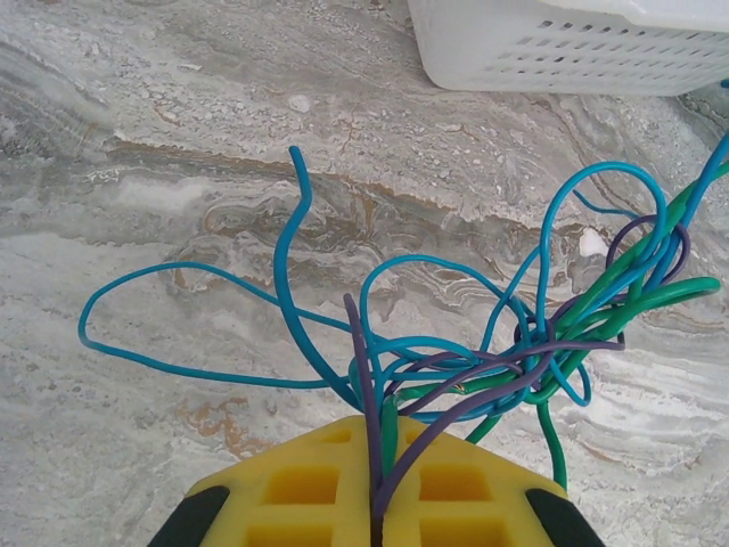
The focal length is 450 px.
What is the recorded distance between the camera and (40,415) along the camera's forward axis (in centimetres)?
16.2

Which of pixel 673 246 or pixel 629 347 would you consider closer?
pixel 673 246

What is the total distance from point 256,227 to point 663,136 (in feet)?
0.90

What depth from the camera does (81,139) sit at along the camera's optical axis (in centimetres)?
19.1

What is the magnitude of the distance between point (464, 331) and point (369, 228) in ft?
0.22

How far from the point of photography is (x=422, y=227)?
22.6cm

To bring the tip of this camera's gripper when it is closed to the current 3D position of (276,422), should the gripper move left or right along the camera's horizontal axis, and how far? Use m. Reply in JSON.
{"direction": "left", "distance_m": 0.040}

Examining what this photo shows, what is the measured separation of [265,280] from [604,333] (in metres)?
0.14

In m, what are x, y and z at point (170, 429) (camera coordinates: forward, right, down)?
(0.173, -0.078, 0.060)

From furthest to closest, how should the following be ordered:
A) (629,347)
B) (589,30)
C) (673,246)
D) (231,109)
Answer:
1. (629,347)
2. (231,109)
3. (589,30)
4. (673,246)

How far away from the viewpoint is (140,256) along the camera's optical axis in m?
0.18

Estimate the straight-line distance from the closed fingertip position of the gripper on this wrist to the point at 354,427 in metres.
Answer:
0.01

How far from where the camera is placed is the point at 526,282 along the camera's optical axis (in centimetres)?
23.5

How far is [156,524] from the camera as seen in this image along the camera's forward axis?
163 mm

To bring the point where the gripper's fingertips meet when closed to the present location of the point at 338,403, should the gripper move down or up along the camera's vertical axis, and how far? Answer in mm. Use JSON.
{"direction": "down", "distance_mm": 21}

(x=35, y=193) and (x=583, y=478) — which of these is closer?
(x=35, y=193)

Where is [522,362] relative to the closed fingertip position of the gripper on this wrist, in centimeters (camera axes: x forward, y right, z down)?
(1.4, 3.5, -1.4)

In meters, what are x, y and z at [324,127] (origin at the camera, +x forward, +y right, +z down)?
(0.225, -0.023, -0.074)

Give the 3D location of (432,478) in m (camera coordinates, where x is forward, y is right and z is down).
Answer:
(0.071, 0.010, 0.033)

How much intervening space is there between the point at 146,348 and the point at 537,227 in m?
0.20

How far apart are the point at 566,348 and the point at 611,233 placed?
18.4 cm

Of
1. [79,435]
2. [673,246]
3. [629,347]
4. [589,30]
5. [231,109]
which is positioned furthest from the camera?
[629,347]

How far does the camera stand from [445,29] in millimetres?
202

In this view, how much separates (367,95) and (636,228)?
0.577 ft

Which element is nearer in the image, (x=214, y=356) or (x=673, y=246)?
(x=673, y=246)

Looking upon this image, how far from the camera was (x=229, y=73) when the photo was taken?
8.60 inches

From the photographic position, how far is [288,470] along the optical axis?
0.07 m
